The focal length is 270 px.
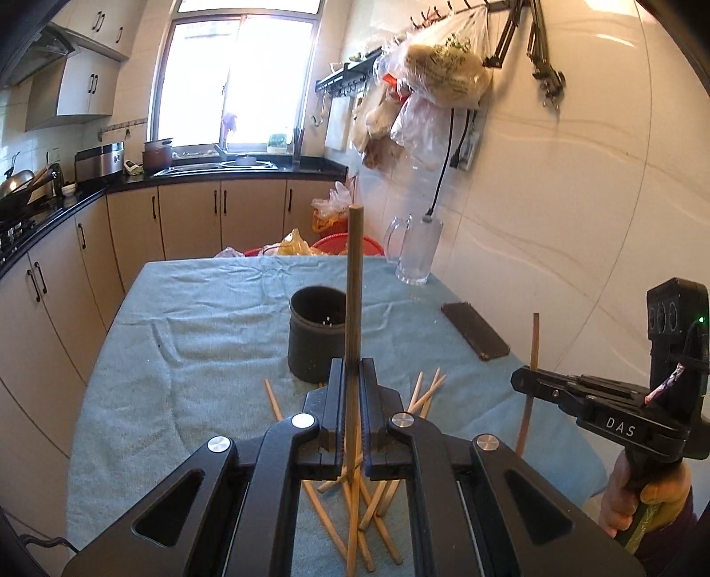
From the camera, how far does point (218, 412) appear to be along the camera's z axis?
10.39 inches

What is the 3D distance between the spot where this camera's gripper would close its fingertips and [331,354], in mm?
187

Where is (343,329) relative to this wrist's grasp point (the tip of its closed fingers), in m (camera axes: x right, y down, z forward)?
(-0.010, 0.002, 0.164)

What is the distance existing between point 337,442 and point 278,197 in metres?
1.498

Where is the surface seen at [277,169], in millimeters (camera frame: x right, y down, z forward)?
(-428, -714, 1385)

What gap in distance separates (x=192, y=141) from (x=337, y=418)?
2159mm

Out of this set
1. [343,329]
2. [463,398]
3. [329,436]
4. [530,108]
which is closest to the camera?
[329,436]

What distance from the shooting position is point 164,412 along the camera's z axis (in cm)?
24.0

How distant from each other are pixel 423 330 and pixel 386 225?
0.724m

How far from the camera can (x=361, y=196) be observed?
1297 mm

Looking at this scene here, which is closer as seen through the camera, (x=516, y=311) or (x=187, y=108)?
(x=516, y=311)

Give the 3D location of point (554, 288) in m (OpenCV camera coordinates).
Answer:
(0.424, -0.015, 0.460)

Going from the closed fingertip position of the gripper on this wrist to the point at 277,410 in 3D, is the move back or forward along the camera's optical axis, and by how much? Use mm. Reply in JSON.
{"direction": "forward", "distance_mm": 153}

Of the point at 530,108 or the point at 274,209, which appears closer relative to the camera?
the point at 530,108

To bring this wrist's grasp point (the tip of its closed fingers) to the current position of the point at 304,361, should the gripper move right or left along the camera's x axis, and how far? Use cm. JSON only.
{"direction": "left", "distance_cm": 5.8}

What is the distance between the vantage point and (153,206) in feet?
3.693

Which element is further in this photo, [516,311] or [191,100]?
[191,100]

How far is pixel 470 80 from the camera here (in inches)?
18.21

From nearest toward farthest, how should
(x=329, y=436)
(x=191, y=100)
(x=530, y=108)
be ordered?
1. (x=329, y=436)
2. (x=530, y=108)
3. (x=191, y=100)

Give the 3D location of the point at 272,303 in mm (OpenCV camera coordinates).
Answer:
(-140, 14, 460)

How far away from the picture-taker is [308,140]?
1.695m

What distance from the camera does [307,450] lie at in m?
0.071

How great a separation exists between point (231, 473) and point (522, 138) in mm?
724

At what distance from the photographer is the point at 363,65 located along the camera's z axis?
0.929 metres

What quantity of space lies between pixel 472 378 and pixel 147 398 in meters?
0.459

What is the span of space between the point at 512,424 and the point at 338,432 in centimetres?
35.4

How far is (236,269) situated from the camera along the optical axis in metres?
0.538
